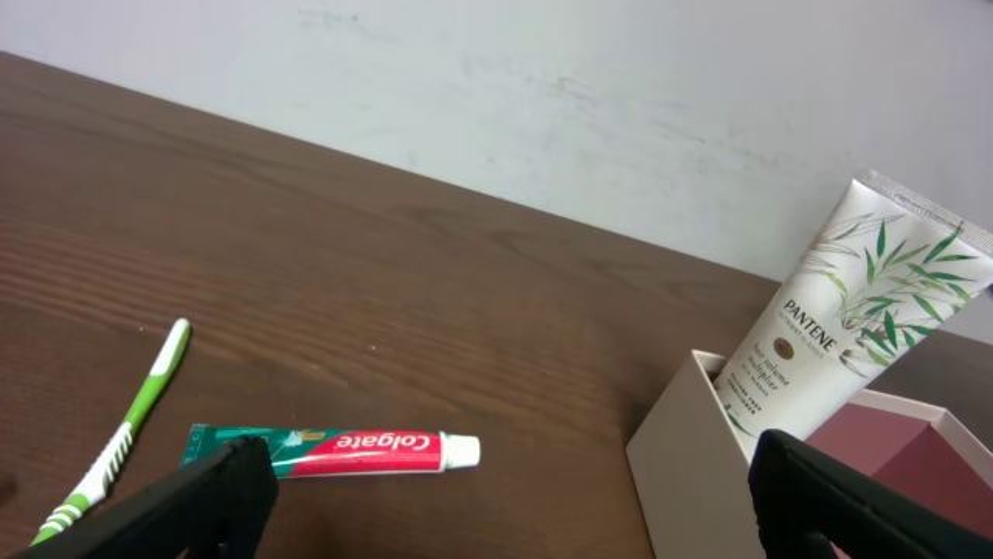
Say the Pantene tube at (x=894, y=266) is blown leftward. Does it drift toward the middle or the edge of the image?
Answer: the middle
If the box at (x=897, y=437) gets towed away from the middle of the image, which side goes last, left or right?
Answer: left
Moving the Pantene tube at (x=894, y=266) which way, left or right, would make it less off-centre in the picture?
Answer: left
